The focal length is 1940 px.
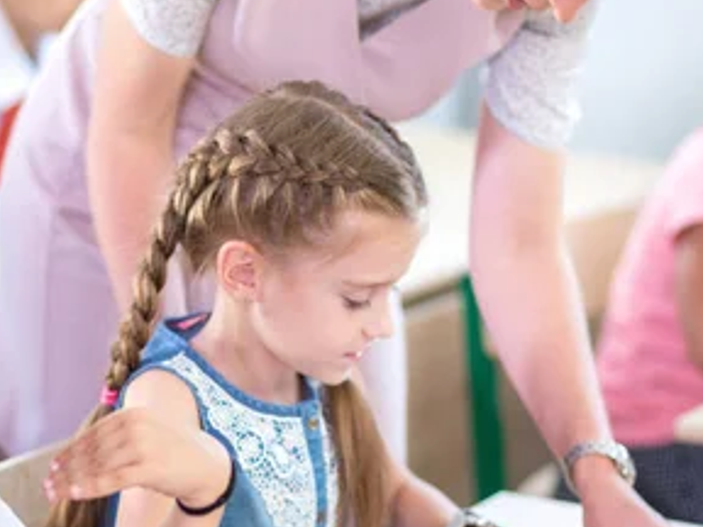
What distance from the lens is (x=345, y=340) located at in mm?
1589

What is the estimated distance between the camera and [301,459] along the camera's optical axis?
5.53ft

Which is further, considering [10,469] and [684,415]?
[684,415]

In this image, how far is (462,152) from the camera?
3811 mm

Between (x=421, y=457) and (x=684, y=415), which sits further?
(x=421, y=457)

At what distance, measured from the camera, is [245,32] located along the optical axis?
1.75 meters

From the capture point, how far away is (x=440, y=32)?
1802 millimetres

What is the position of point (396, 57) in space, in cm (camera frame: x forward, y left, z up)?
(182, -4, 19)

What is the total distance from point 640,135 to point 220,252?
7.46 feet

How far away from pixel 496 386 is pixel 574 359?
1.35m

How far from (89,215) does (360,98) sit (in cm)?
32

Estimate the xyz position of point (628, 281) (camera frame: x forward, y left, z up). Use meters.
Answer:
(2.82, -0.40, -0.03)

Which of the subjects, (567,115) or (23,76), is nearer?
(567,115)

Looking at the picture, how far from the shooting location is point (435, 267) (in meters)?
3.01

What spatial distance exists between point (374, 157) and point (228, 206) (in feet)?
0.42

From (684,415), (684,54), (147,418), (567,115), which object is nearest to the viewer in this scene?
(147,418)

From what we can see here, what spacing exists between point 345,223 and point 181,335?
0.21 metres

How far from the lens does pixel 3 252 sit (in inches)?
79.9

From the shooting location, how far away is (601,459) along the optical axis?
176 cm

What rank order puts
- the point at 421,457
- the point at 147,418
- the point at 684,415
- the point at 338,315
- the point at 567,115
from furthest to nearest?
the point at 421,457 → the point at 684,415 → the point at 567,115 → the point at 338,315 → the point at 147,418

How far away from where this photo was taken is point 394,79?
6.05 ft

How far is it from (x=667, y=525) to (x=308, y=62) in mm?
533

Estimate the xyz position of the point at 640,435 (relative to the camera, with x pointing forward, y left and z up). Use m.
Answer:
(2.77, -0.41, -0.25)
